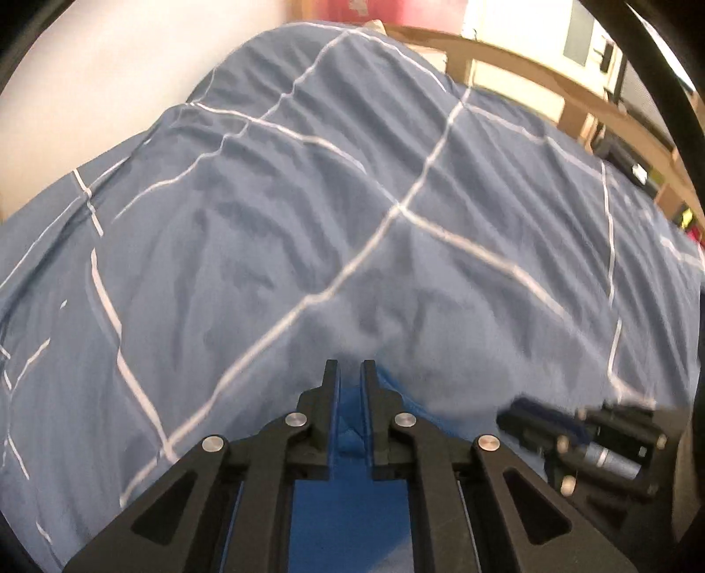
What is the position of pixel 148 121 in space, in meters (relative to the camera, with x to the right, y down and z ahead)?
(-0.504, -0.446, 0.429)

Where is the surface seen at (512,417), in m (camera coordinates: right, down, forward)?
(0.088, 0.064, 0.116)

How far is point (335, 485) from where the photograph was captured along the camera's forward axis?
13.3cm

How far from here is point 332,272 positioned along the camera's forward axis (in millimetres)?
234

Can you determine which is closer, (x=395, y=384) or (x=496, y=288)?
(x=395, y=384)

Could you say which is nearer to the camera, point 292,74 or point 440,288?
point 440,288

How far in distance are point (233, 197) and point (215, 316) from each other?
0.140 metres

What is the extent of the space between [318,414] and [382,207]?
214mm

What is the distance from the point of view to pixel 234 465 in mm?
66

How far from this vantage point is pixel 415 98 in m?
0.327

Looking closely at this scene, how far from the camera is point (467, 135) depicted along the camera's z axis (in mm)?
309

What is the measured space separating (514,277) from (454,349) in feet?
0.315

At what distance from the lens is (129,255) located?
0.218m

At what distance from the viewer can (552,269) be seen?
0.229 metres

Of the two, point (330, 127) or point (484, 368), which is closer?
point (484, 368)

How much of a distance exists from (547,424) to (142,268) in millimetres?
340

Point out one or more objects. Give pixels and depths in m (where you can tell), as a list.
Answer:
- wooden rail (529, 75)
- bedspread (309, 199): 0.270 m
- white wall (110, 57)
- pants (353, 498): 0.129 m

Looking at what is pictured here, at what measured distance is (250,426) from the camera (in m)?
0.174
